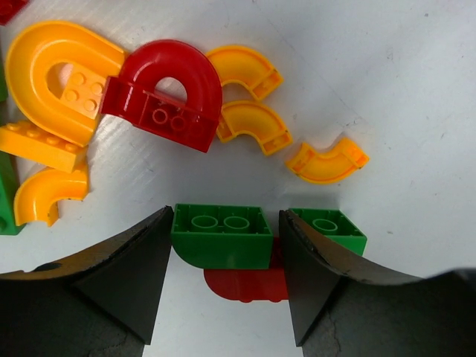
[request] A speaker who always confuses left and right asks for 'the right one' of the green lego located at (213, 237) and the smaller green block located at (331, 223) in this picture. Which do they actually want, the green lego located at (213, 237) or the smaller green block located at (331, 223)?
[reply] the green lego
[request] Would a block dropped immediately to the image-left of the smaller green block located at (331, 223) crowd the space between the smaller green block located at (331, 223) and the green lego located at (213, 237)?
[reply] yes
